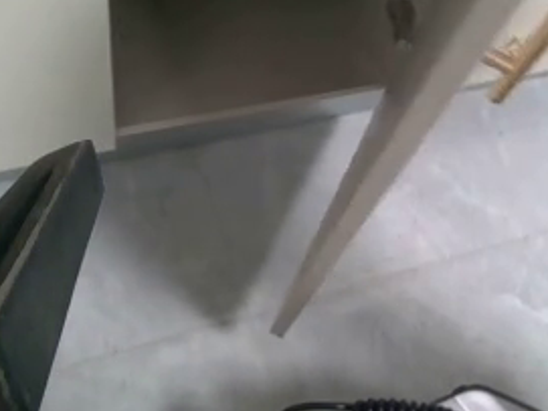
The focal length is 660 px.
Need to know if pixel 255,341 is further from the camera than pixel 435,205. no
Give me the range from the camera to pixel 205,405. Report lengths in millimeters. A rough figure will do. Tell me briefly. Relative to the camera, pixel 205,405 sits at a depth of 801 millimeters.
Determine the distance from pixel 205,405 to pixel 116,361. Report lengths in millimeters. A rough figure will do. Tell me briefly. The distance separating pixel 205,405 and pixel 116,361 is roughly 120 millimeters.
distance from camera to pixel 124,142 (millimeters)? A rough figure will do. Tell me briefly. Looking through the camera, pixel 124,142 is about 906 millimeters away.
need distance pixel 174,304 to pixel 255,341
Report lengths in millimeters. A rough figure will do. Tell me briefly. distance from pixel 174,304 to pixel 255,341 is roughly 114 millimeters
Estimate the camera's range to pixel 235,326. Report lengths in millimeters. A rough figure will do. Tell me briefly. The estimated depth of pixel 235,326 from the camera is 851 millimeters.
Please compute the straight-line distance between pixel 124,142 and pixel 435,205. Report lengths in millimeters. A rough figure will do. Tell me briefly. As the crow flies, pixel 124,142 to pixel 435,205 is 471 millimeters.
